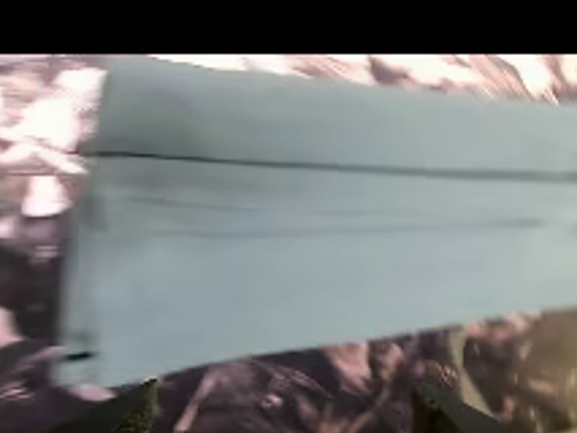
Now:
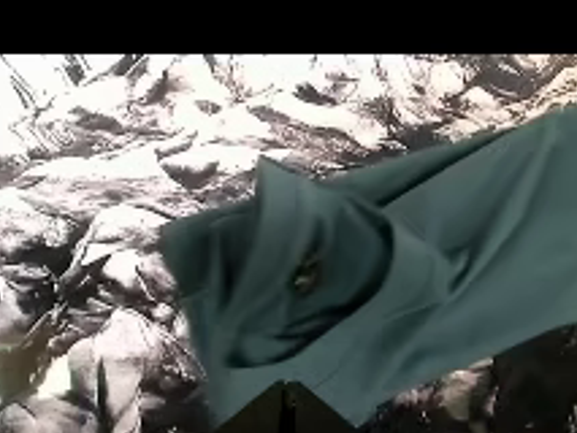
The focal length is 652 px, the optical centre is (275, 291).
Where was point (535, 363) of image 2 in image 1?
[568, 320]
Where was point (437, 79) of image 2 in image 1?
out of view
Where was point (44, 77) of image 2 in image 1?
out of view
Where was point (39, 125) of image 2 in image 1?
out of view
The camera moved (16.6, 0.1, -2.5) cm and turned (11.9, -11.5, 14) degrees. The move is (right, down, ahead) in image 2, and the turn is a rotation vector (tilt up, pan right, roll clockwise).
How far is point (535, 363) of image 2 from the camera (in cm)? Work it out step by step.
In image 1: (568, 320)
Lens distortion: small
Corrected for the turn = (568, 320) rotated by (-11.9, 11.5, -14) degrees = (767, 369)
Disparity in x = 767 - 535 = 232 px
Pixels from centre = 767 - 275 = 492 px
Depth = (focal length · move right - pixels from centre · move ahead) / disparity = (652 · 16.6 - 492 · (-2.5)) / 232 = (10823.2 - (-1230)) / 232 = 12053.2 / 232 = 52.0 cm
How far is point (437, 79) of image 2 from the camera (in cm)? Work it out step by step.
In image 1: out of view, so can't triangulate
Estimated depth ≈ 47.3 cm
